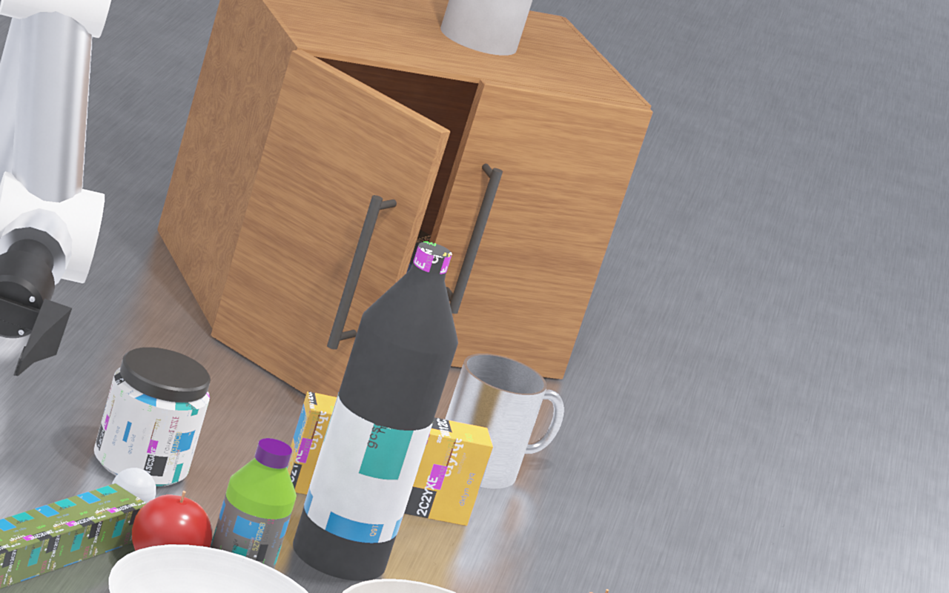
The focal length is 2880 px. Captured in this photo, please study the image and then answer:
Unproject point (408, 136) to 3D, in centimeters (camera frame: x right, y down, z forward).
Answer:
(-6.4, -15.4, 278.6)

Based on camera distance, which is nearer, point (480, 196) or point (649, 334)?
point (480, 196)

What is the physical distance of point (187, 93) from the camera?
3626 millimetres

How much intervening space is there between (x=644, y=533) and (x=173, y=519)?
1.888 ft

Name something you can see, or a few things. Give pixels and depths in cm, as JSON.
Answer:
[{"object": "bottle", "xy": [257, 505], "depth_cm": 246.2}]

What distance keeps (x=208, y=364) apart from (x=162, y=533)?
1.539 feet

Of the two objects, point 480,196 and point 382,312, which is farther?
point 480,196

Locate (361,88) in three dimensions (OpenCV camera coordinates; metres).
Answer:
(-0.110, -0.203, 2.811)

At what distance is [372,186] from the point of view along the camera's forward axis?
9.252 ft

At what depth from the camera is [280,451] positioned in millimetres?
2468

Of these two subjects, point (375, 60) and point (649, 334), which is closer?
point (375, 60)

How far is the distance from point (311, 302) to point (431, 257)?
41.3 cm

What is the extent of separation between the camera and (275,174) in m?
2.890

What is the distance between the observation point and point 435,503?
2735 mm

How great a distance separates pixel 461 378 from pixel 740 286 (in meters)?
0.827

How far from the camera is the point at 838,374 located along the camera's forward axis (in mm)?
3399

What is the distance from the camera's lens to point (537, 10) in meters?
4.433

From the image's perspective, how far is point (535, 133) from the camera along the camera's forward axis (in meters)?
2.985
